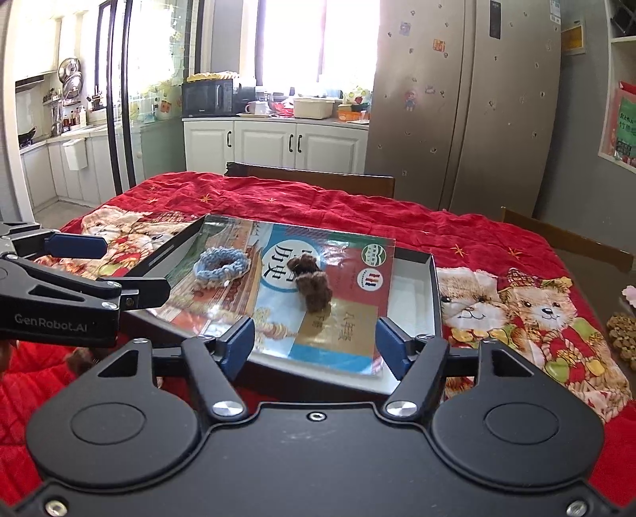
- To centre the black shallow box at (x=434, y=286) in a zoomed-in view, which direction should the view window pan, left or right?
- Right
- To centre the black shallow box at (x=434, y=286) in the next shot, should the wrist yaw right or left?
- Right
